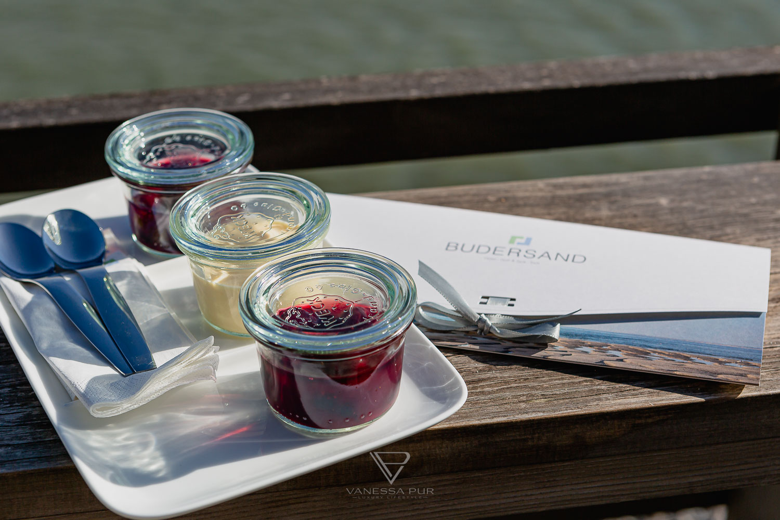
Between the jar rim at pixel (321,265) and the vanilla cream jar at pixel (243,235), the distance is 4 cm.
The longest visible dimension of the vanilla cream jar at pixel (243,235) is 6 cm.
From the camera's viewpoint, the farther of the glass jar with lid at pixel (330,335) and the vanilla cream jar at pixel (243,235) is the vanilla cream jar.
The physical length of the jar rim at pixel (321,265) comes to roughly 7 cm.
